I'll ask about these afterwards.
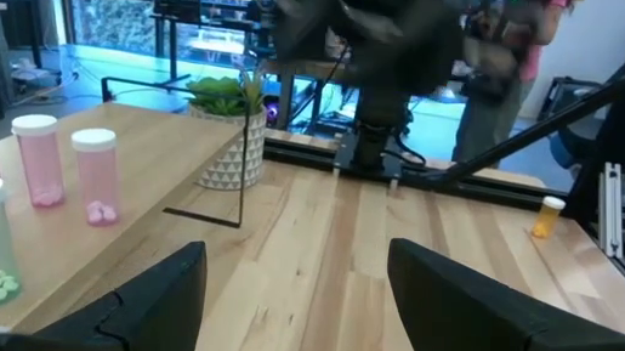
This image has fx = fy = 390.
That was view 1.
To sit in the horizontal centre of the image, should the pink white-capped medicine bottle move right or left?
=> right
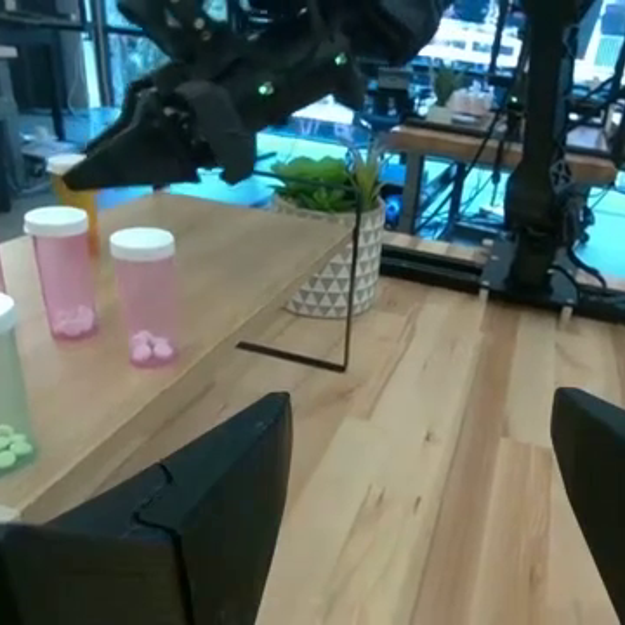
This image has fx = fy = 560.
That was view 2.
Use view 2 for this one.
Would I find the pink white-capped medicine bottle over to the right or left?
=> left
